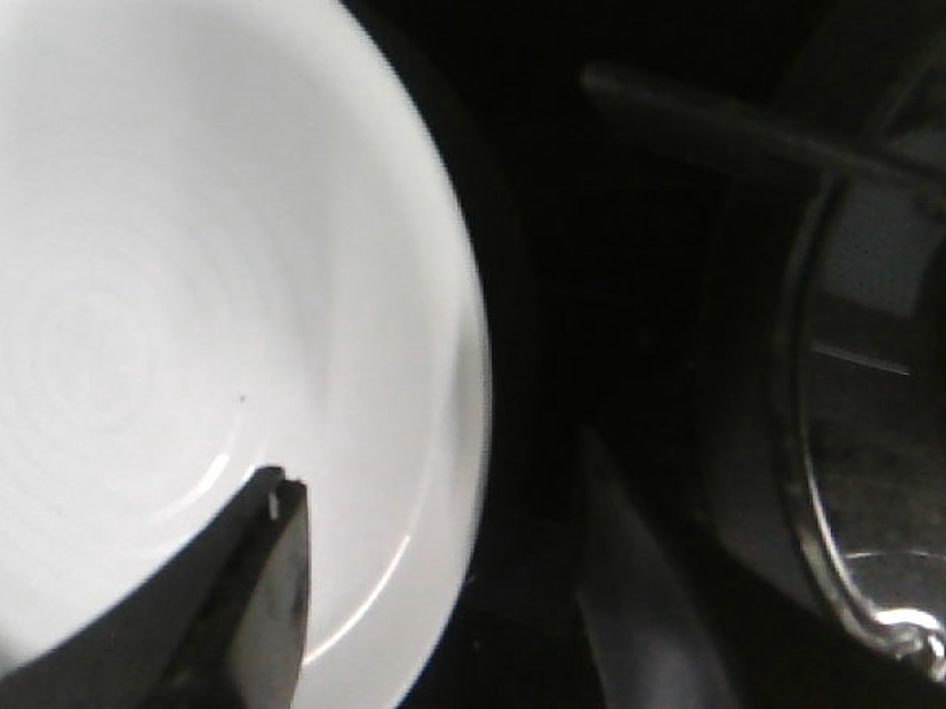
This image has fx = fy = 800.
Where is the plate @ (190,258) left-right relative to the gripper fingers, and how far in centimetres? left by 5.1 centimeters
Along the gripper's pointing direction, how far is the fingertip plane from the plate in centimetres? 5.9 centimeters
vertical offset, wrist-cam image, gripper line to the plate
Measure in centimetres. up by 2.1 centimeters
